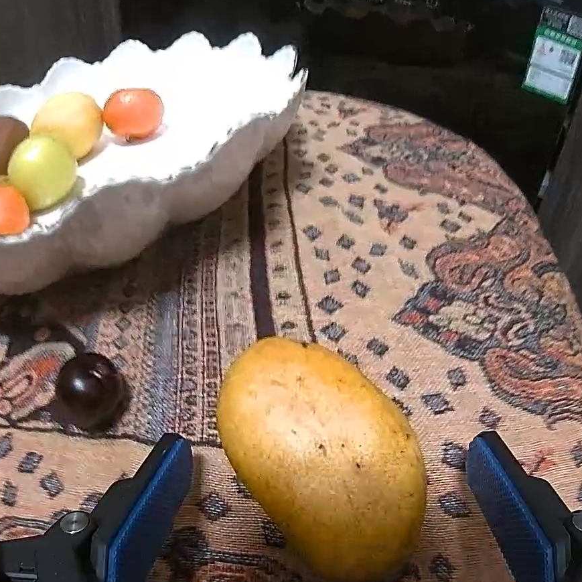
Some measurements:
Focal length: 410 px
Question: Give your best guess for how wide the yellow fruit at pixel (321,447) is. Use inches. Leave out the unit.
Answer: 1.8

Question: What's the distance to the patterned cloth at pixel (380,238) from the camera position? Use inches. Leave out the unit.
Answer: 8.2

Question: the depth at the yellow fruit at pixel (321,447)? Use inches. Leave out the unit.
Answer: 4.0

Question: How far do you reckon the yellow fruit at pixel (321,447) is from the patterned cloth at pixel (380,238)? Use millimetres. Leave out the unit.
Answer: 135

